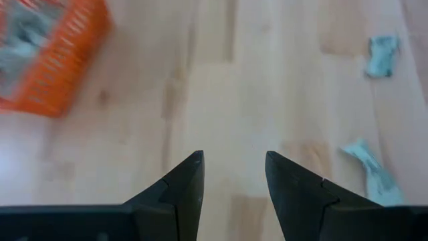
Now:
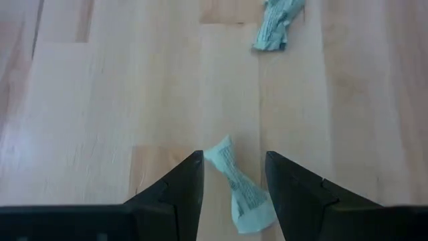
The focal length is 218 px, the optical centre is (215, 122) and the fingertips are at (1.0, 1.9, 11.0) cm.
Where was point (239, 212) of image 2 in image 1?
[378, 192]
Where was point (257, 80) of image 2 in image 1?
[371, 97]
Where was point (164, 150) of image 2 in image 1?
[305, 147]
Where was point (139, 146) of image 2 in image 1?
[284, 142]
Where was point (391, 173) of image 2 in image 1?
out of view
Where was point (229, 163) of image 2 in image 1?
[370, 154]
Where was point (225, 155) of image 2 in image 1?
[366, 149]
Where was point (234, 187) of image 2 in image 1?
[377, 172]
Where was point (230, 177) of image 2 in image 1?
[373, 164]
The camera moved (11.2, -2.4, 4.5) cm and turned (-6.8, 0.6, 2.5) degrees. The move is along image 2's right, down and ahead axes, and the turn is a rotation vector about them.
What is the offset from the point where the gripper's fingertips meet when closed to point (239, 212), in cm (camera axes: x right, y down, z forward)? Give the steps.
In image 1: (378, 192)
Lens distortion: small
Without the rotation = (378, 192) rotated by (6.8, -0.6, -2.5) degrees = (372, 157)
Shift in x = 372 - 239 = 133 px
Pixels from centre = 372 - 215 = 157 px
Depth = (focal length · move right - pixels from centre · move ahead) / shift = (218 · 11.2 - 157 · 4.5) / 133 = (2441.6 - 706.5) / 133 = 1735.1 / 133 = 13.0 cm
Right of the camera = (x - centre x) · depth / focal length = (239 - 215) · 13.0 / 218 = 1.4 cm
Down from the camera = (y - centre y) · depth / focal length = (212 - 122) · 13.0 / 218 = 5.4 cm
From the fingertips = (right, down, depth) - fingertips = (1.4, 5.4, 13.0) - (1.0, 1.9, 11.0) = (0.4, 3.5, 2.0) cm
If I closed now, would that point be between the fingertips? no
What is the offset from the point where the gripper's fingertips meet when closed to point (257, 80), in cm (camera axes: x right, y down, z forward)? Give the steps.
In image 1: (371, 97)
Lens distortion: small
Without the rotation = (371, 97) rotated by (6.8, -0.6, -2.5) degrees = (369, 64)
Shift in x = 369 - 257 = 112 px
Pixels from centre = 369 - 215 = 154 px
Depth = (focal length · move right - pixels from centre · move ahead) / shift = (218 · 11.2 - 154 · 4.5) / 112 = (2441.6 - 693) / 112 = 1748.6 / 112 = 15.6 cm
Right of the camera = (x - centre x) · depth / focal length = (257 - 215) · 15.6 / 218 = 3.0 cm
Down from the camera = (y - centre y) · depth / focal length = (80 - 122) · 15.6 / 218 = -3.0 cm
From the fingertips = (right, down, depth) - fingertips = (3.0, -3.0, 15.6) - (1.0, 1.9, 11.0) = (2.0, -4.9, 4.6) cm
If I closed now, would that point be between the fingertips? no
